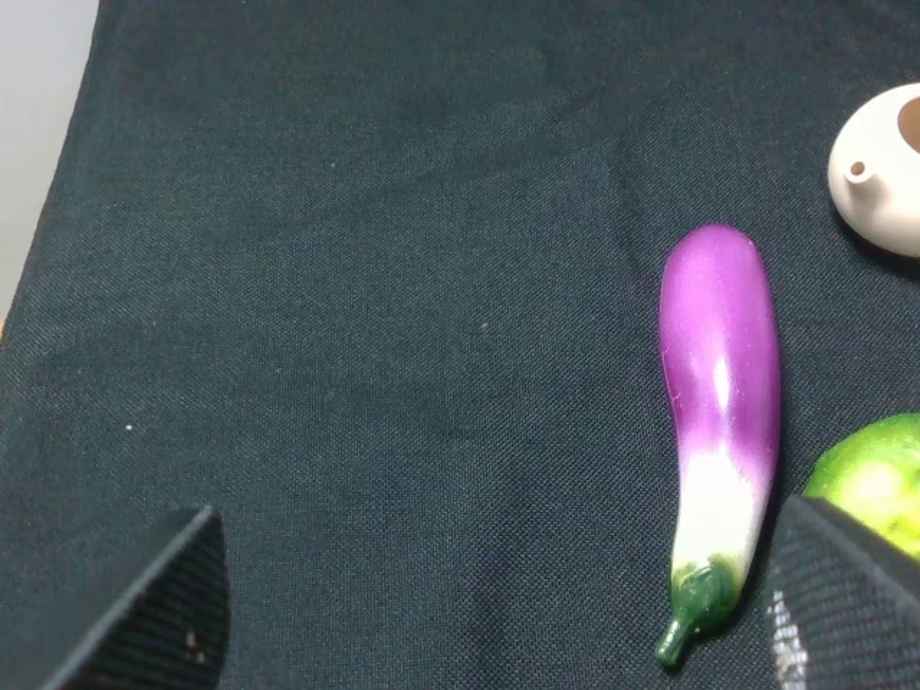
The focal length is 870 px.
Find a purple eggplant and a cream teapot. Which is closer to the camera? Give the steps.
Purple eggplant: at (718, 388), depth ~ 35.6 cm
Cream teapot: at (886, 166), depth ~ 40.2 cm
Compare the depths: 35.6 < 40.2
Closer to the camera: purple eggplant
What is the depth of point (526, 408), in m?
0.397
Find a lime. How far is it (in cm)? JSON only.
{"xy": [877, 473], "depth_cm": 32.3}
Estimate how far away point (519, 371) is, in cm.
40.8
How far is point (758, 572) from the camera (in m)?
0.357
